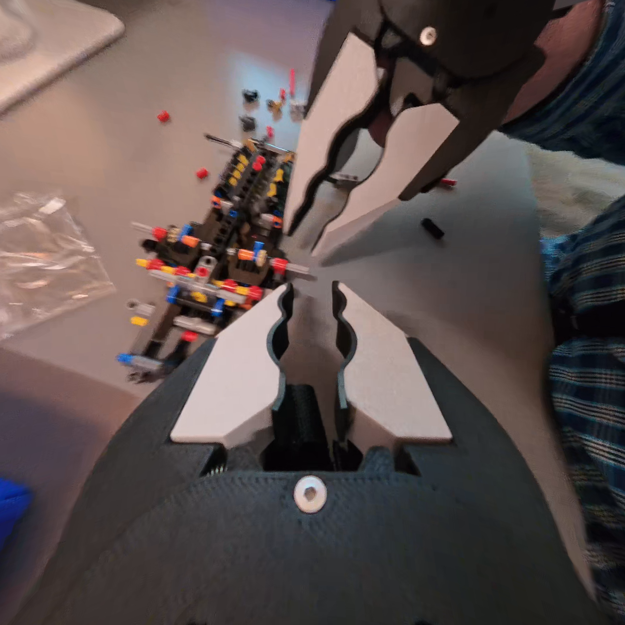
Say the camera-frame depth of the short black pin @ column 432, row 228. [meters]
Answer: 0.231 meters
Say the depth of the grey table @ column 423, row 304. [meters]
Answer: 0.205 meters
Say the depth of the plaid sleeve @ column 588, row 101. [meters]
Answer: 0.171 meters
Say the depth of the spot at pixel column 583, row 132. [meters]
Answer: 0.193 meters
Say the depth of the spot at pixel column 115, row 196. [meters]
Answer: 0.210 meters
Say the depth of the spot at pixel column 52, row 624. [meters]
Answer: 0.036 meters
